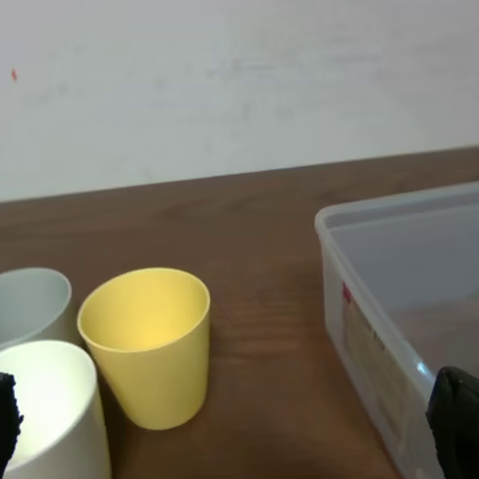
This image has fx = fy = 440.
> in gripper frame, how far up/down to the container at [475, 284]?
down 11.7 cm
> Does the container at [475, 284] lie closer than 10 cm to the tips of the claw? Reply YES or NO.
NO
